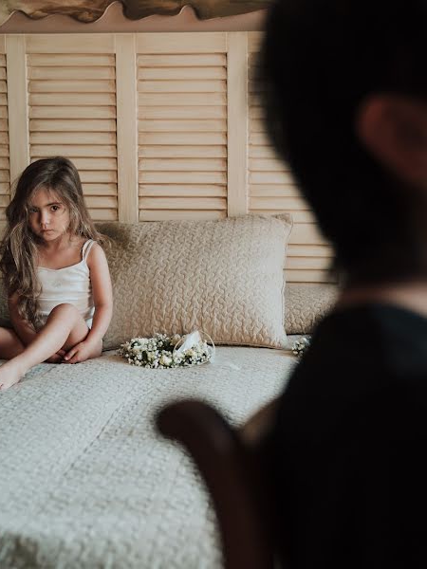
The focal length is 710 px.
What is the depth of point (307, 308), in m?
2.57
